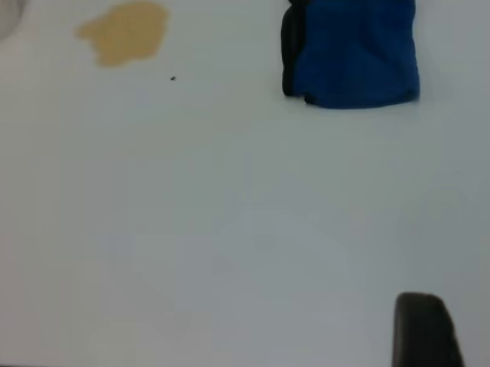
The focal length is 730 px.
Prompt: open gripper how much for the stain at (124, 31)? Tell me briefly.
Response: I'd estimate 7.6 centimetres.

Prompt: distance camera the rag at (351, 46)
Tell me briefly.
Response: Looks like 59.4 centimetres.

